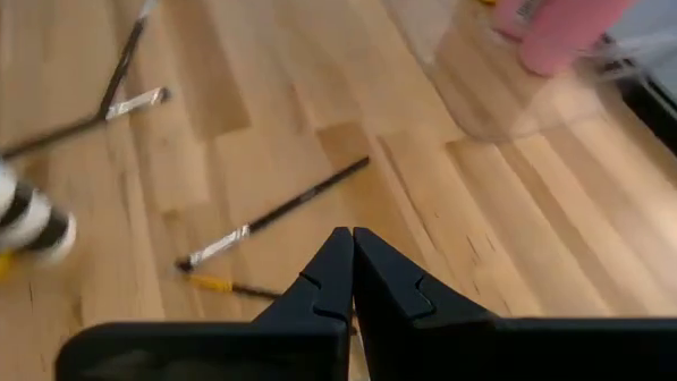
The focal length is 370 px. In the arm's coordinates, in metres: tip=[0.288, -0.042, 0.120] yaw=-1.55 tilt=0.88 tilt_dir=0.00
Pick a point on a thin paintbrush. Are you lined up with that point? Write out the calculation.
Thin paintbrush: at (186, 263)
Going straight down, the gripper lands at: (334, 316)
Error right in the picture: about -0.093 m
Error up in the picture: about 0.029 m
Picture right, in the arm's axes = (cos(yaw), sin(yaw)) = (cos(-1.55), sin(-1.55)) = (0.021, -1.000)
Picture up, in the arm's axes = (-sin(yaw), cos(yaw)) = (1.000, 0.021)
Move = error right * picture right + error up * picture up = -0.093 * (0.021, -1.000) + 0.029 * (1.000, 0.021) = (0.027, 0.094) m
Target = tip + move = (0.288, -0.042) + (0.027, 0.094) = (0.315, 0.052) m
Distance to move = sqrt(0.027^2 + 0.094^2) = 0.098 m
Lined up (within 0.02 m)? 0.098 >= 0.02, so no
